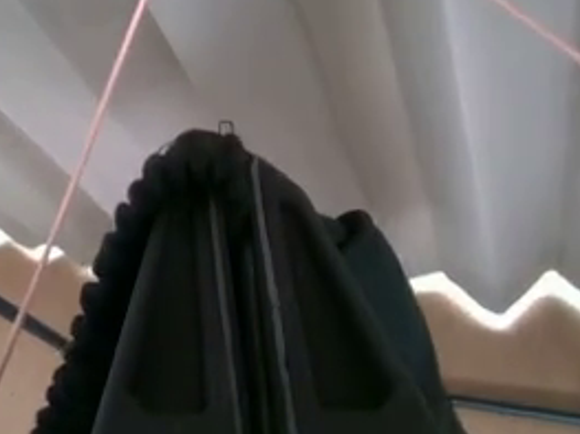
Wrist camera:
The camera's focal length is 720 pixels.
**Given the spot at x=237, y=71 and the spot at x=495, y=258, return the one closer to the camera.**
the spot at x=237, y=71

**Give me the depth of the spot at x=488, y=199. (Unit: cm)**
91.1 cm

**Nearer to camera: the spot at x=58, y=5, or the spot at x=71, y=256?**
the spot at x=58, y=5

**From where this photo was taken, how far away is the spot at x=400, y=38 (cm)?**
72.5 cm

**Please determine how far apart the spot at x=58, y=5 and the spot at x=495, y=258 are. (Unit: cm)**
69.1 cm

